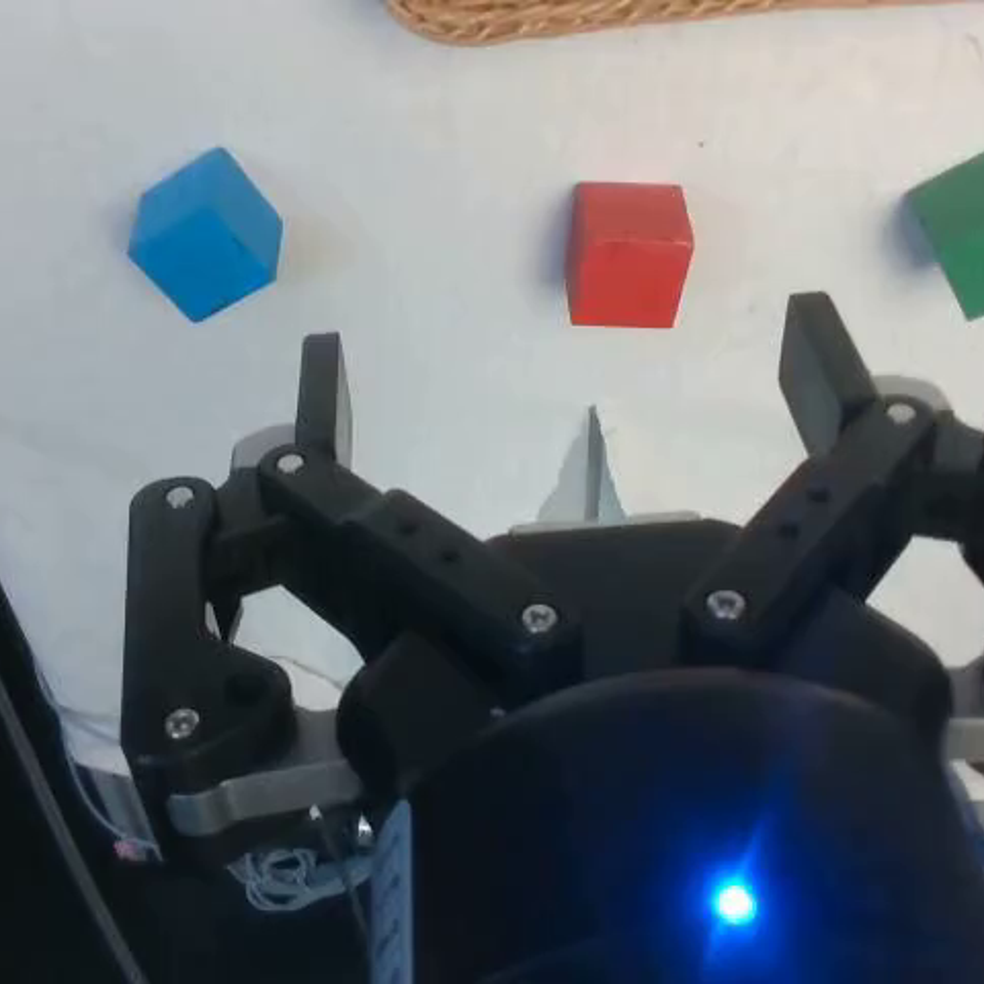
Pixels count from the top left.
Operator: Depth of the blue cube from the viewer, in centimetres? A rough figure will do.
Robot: about 56 centimeters
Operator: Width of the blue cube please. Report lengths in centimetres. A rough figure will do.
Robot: about 7 centimeters
